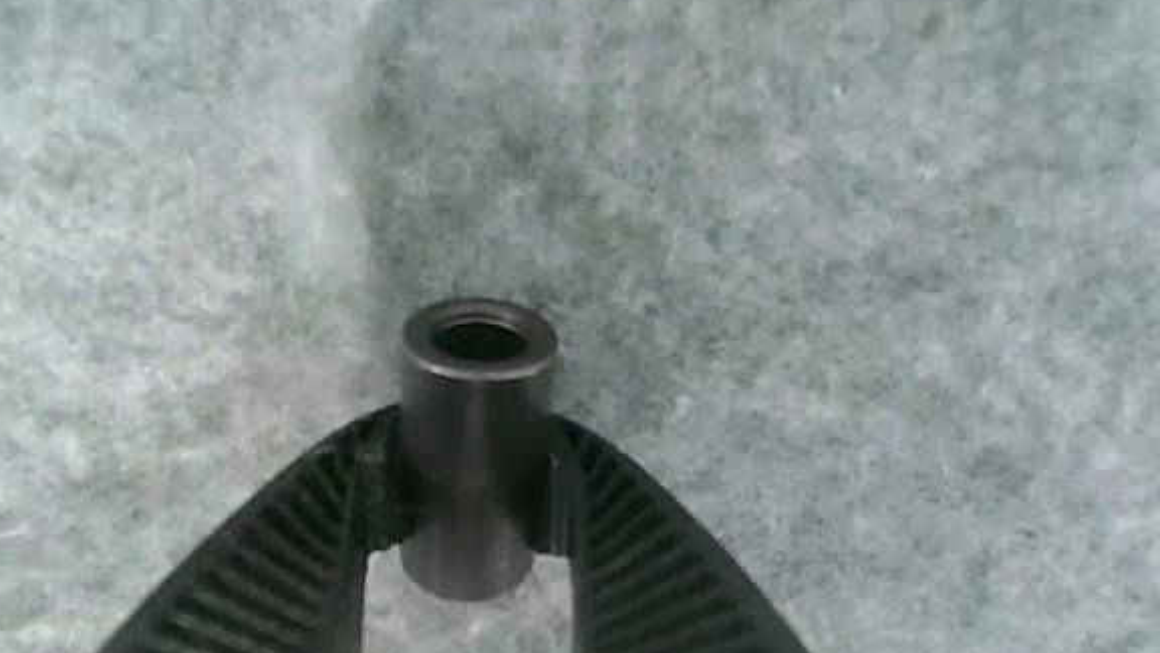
- How far does the sleeve at pixel (x=476, y=385) extend at its longest in inches?
- 1.6 inches
- Jaw opening for the sleeve at pixel (x=476, y=385) in inches?
- 0.7 inches
